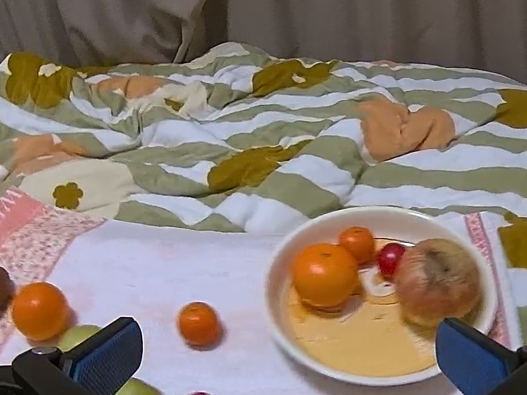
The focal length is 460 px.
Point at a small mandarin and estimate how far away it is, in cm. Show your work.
Position in the image: (198, 324)
Opposite edges: (180, 336), (219, 316)
Span in the image = √((219 - 180)² + (336 - 316)²) = 44 px
Actual span ≈ 3.8 cm
Distance = focal length × actual span / span in the image = 460 × 3.8 / 44 = 39.7 cm
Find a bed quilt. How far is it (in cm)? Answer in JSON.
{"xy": [279, 142], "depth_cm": 99.3}
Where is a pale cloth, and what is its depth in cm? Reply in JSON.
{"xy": [167, 259], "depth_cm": 47.4}
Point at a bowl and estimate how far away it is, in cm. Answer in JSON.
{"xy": [483, 278], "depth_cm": 37.2}
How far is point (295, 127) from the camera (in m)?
1.022
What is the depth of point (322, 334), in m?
0.378
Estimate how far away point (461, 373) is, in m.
0.111
